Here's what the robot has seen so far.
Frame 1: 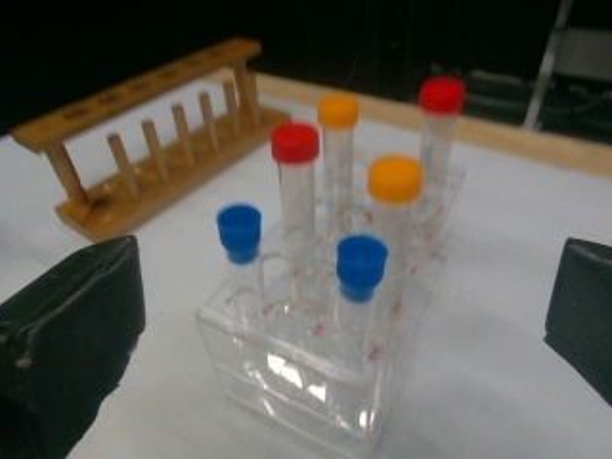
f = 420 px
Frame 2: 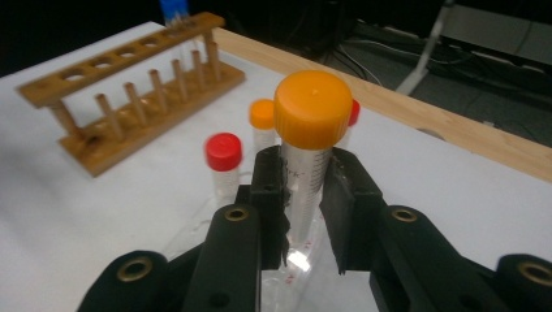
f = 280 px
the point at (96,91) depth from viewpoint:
40.1 centimetres
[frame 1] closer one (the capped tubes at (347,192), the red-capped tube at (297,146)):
The red-capped tube
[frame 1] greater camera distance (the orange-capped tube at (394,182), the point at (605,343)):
The orange-capped tube at (394,182)
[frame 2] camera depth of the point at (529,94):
152.3 centimetres
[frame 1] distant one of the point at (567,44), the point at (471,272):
The point at (567,44)
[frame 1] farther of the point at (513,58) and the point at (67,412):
The point at (513,58)
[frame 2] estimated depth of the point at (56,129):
34.5 centimetres
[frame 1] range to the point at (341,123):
21.0 centimetres
